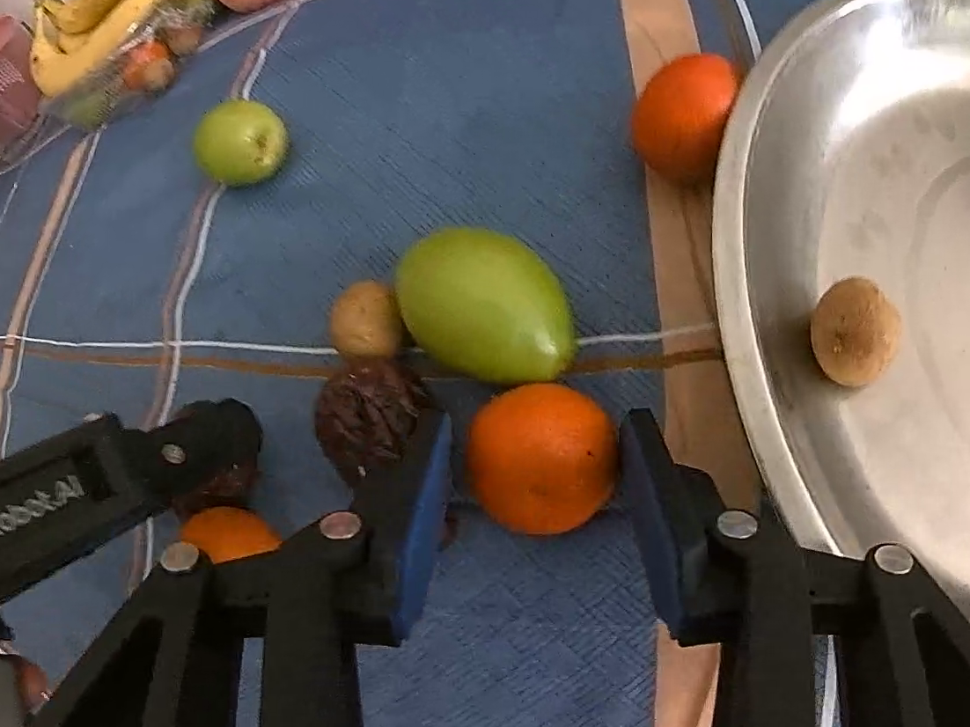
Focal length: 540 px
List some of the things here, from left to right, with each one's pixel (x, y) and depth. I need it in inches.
- brown longan: [365, 322], 5.7 in
- dried red date: [365, 416], 4.9 in
- green mango: [481, 303], 4.9 in
- brown longan: [856, 332], 4.3 in

